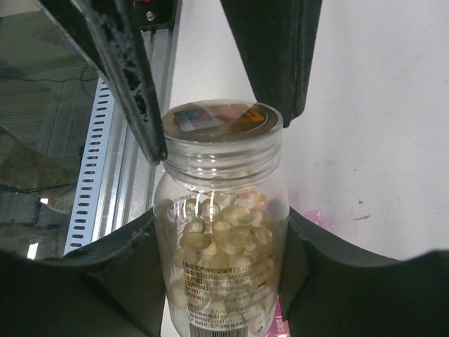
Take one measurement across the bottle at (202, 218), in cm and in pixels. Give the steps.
Actual size ≈ 4.8 cm
Edge pixels: (155, 218), (287, 218)
Size in the image = 287 - 155 = 132 px
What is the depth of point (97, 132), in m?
0.395
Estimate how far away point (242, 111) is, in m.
0.089
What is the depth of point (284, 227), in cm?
10.1
